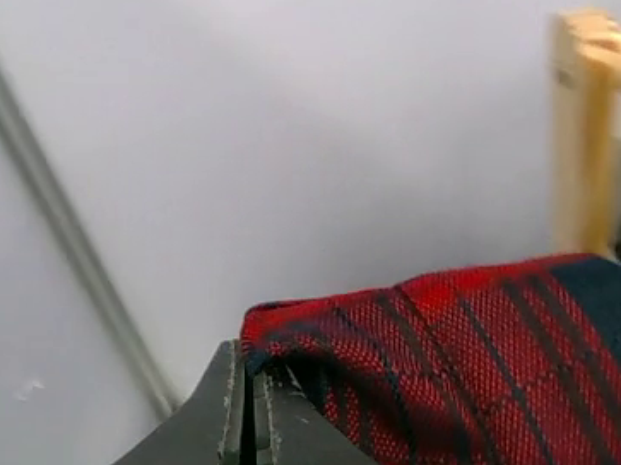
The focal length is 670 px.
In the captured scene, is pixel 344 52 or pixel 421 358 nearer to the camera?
pixel 421 358

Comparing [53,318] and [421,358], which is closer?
[421,358]

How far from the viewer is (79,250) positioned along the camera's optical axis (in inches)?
31.58

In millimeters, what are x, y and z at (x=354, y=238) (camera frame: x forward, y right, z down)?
(798, 52, 8)

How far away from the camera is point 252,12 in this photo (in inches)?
25.24

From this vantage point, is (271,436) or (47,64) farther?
(47,64)

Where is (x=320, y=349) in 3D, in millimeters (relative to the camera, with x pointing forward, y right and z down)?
(119, 2, 21)

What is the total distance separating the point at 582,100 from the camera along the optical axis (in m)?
0.32

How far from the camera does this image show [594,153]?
33.5 cm

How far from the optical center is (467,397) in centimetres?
11.8

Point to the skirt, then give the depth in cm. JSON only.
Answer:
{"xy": [522, 356], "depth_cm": 12.4}

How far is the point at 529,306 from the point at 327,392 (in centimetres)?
4.5

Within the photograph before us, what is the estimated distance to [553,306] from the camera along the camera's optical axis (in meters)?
0.13

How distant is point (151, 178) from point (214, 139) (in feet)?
0.32

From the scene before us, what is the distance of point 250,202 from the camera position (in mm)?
777

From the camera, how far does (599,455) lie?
0.12m

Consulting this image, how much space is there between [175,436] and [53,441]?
2.279 feet

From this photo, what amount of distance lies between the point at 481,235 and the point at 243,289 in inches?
11.96
